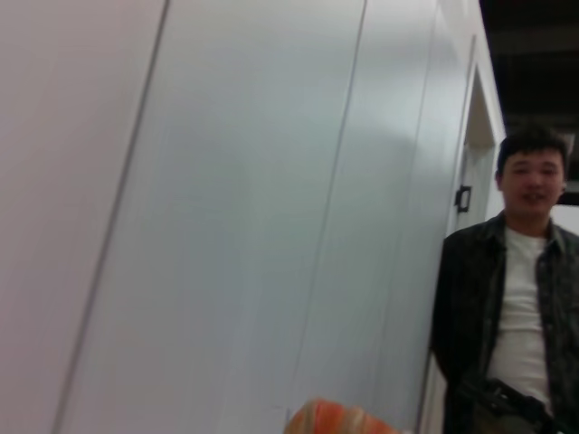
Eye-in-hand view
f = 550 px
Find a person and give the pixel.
(511, 299)
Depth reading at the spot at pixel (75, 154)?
Roughly 0.37m
